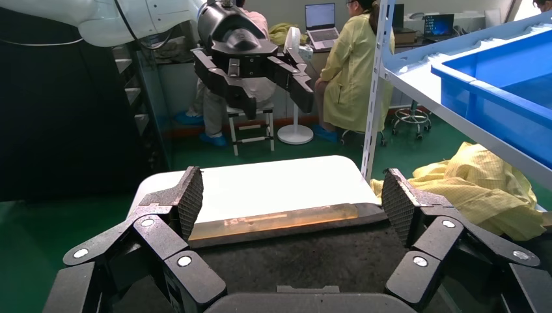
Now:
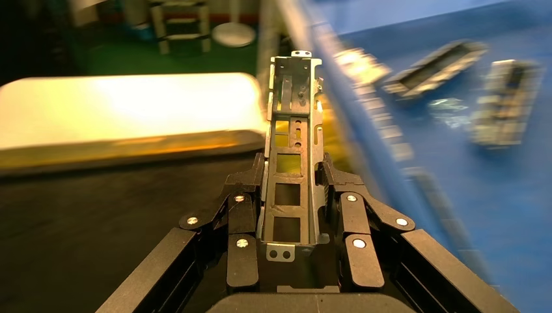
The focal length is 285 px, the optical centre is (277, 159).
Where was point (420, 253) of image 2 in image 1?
on the gripper
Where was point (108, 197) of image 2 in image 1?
[249, 272]
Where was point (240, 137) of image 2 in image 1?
[363, 209]
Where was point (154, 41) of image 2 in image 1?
[228, 145]
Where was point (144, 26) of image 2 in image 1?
[220, 134]
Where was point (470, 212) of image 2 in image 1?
out of view
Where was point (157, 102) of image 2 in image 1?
[273, 183]
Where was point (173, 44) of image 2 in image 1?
[241, 148]
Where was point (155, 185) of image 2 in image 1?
[292, 259]
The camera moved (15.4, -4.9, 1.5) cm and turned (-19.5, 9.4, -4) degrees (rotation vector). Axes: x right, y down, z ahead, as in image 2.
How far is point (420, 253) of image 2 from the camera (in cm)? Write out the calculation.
In image 1: it moves with the camera, so can't triangulate
Estimated depth: about 8.2 cm
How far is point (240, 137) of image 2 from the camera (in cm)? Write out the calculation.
In image 1: (363, 209)
Lens distortion: small
Corrected for the turn = (363, 209) rotated by (19.5, -9.4, 4) degrees = (313, 115)
Disparity in x = 313 - 240 = 73 px
Pixels from centre = 313 - 277 = 36 px
Depth = (focal length * move right - pixels from centre * move ahead) / disparity = (285 * 15.4 - 36 * 1.5) / 73 = (4389 - 54) / 73 = 4335 / 73 = 59.4 cm
